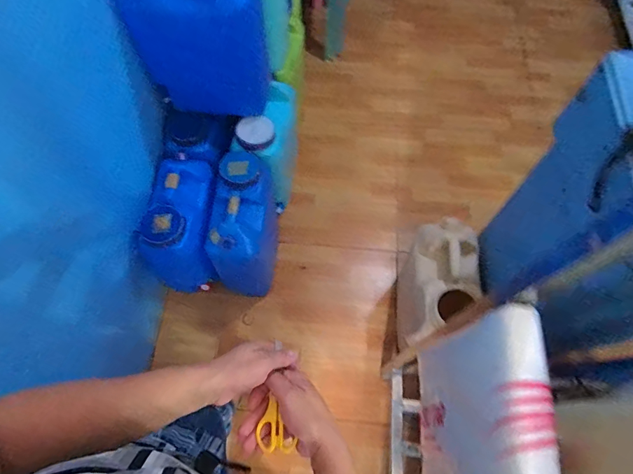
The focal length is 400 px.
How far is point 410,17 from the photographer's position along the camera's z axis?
2408 millimetres

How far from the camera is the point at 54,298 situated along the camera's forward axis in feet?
2.655

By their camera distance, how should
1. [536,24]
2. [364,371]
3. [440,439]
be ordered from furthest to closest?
1. [536,24]
2. [364,371]
3. [440,439]

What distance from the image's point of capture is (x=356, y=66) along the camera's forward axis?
211.5 cm

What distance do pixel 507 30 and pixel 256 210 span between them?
1979mm

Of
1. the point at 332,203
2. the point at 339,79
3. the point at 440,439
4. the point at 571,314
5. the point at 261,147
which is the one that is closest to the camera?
the point at 440,439

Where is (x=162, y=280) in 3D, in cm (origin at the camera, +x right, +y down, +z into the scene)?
(-46.5, 13.3, 117.7)

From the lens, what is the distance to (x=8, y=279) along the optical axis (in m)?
0.691

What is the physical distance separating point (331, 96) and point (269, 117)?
3.049ft

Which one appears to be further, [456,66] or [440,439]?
[456,66]

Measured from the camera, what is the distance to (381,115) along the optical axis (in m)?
2.007

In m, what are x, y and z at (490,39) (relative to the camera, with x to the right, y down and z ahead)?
(0.948, -1.080, 2.298)

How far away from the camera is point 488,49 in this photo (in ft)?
7.392

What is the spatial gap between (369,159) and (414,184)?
0.745 feet

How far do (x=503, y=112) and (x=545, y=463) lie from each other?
179.4cm

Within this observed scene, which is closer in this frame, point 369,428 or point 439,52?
point 369,428

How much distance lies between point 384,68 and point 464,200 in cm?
90.4

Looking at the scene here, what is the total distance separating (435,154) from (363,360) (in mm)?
959

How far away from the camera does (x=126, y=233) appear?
3.388ft

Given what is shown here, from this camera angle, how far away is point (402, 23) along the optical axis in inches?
93.58

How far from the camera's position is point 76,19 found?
0.786 metres

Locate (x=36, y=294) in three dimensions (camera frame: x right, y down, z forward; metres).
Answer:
(-0.558, 0.115, 0.760)
